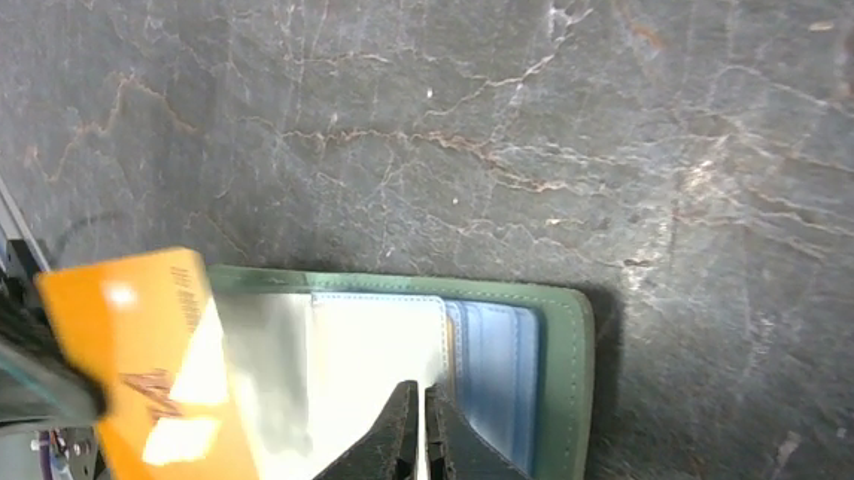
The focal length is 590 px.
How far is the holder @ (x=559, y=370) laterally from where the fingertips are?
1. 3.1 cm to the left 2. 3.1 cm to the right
2

